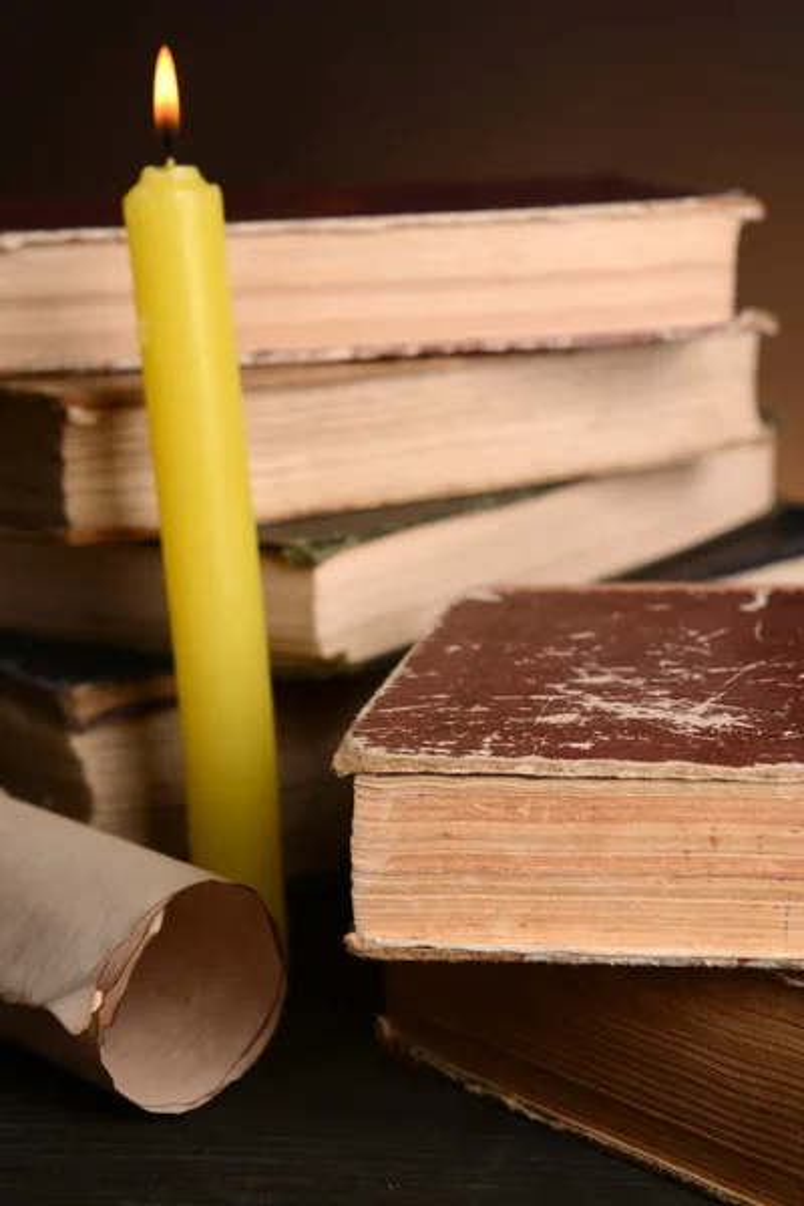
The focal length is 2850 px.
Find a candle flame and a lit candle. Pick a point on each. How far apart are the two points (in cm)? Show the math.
Candle flame: pixel (165, 95), depth ≈ 62.6 cm
Lit candle: pixel (208, 511), depth ≈ 62.2 cm
Offset across the image ≈ 9.2 cm
Depth offset = 62.6 − 62.2 = 0.4 cm
Distance = √(offset across the image² + depth offset²) = √(9.2² + 0.4²) = 9.2 cm
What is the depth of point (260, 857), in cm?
63.9
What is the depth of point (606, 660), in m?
0.609
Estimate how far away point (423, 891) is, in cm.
56.2
